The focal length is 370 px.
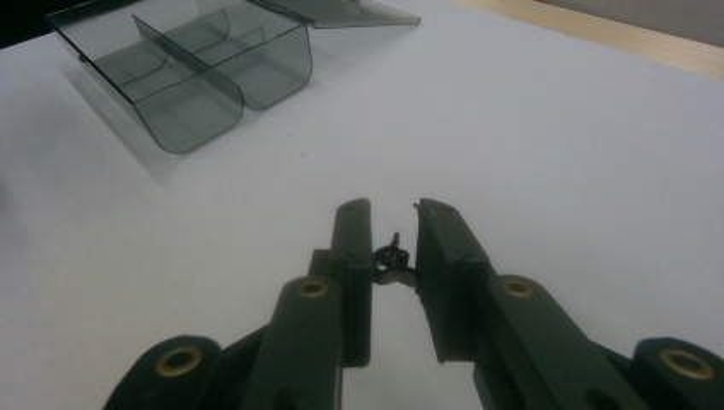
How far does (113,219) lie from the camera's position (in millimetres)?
211

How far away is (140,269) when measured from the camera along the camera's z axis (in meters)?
0.19

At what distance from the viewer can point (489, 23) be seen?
0.33 metres

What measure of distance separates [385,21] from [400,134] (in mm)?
161

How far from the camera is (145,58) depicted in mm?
310

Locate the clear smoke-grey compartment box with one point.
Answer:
(200,72)

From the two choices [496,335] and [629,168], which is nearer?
[496,335]

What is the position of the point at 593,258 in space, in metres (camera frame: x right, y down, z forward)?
(0.110, 0.026, 0.175)

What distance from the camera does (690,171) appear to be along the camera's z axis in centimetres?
20.5

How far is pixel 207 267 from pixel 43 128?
19.9cm

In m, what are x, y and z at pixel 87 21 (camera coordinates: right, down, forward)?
(-0.234, -0.157, 0.315)

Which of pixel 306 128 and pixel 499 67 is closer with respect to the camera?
pixel 306 128

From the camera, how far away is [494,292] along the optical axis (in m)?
0.07

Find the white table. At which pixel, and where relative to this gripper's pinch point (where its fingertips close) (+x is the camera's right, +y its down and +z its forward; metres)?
(555, 146), offset (0.110, -0.042, 0.113)

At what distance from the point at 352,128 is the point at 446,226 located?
0.566ft

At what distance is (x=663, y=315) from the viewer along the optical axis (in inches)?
6.14

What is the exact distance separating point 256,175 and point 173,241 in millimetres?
60

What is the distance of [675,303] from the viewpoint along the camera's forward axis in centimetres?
15.9
